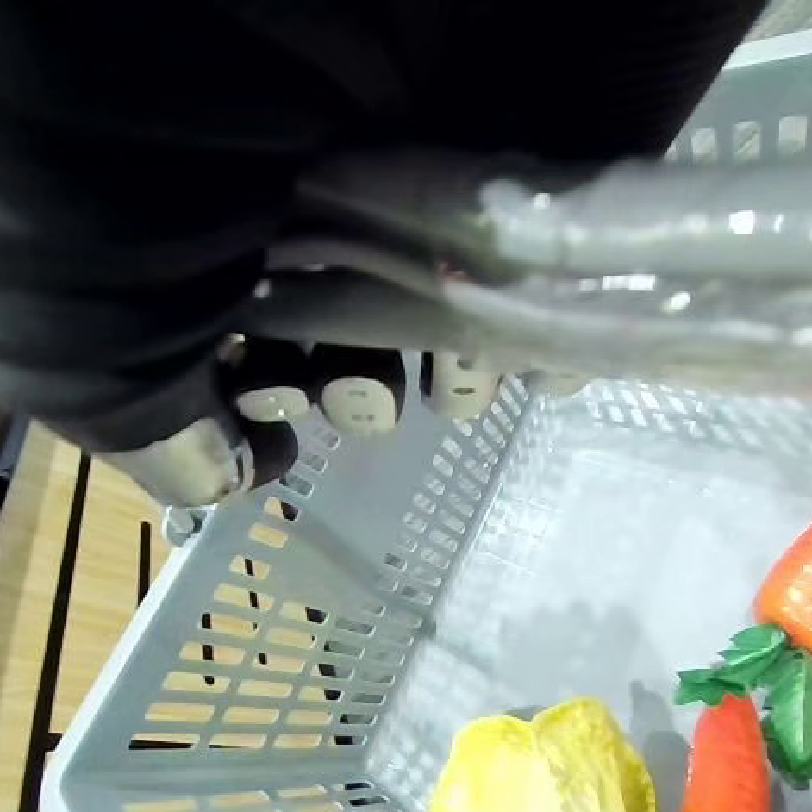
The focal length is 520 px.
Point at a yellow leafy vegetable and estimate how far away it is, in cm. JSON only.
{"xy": [561, 768], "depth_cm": 26.0}
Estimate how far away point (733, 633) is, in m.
0.232
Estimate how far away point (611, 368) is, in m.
0.069
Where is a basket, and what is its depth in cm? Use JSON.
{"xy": [626, 576], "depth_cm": 28.4}
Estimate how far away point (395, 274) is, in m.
0.073
